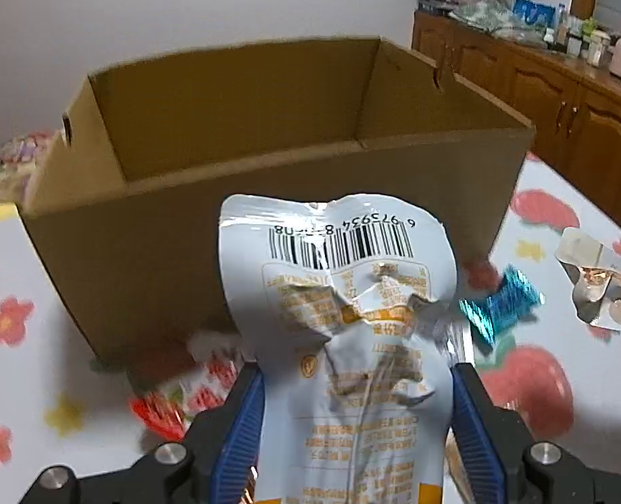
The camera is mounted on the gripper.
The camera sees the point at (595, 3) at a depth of 1.316 m.
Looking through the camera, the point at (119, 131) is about 0.368 m away.
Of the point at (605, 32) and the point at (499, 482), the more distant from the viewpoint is the point at (605, 32).
